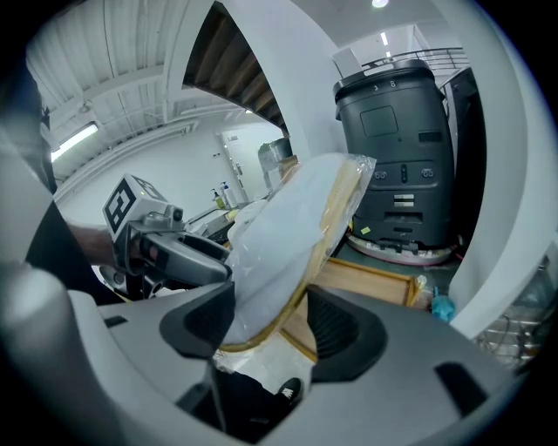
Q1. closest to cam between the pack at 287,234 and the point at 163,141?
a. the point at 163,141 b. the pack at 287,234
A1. b

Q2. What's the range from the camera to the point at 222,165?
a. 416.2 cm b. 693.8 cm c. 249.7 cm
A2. c

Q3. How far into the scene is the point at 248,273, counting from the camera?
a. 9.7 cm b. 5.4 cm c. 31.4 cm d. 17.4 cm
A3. a

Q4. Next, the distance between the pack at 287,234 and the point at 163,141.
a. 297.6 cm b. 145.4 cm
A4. a

